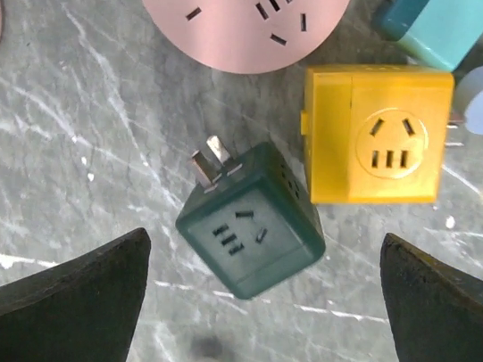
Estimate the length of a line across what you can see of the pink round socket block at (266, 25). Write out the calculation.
Physical size: about 8.2 cm
Endpoints: (156, 25), (336, 25)
Apparent size = 336 - 156 = 180 px
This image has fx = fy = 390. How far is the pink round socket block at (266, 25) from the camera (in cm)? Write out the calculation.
Distance from the camera = focal length * physical size / apparent size = 390 * 8.2 / 180 = 17.8 cm
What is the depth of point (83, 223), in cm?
24.6
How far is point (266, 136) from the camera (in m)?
0.23
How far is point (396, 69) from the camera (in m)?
0.17
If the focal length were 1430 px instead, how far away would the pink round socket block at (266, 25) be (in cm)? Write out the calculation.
Distance from the camera = focal length * physical size / apparent size = 1430 * 8.2 / 180 = 65.1 cm
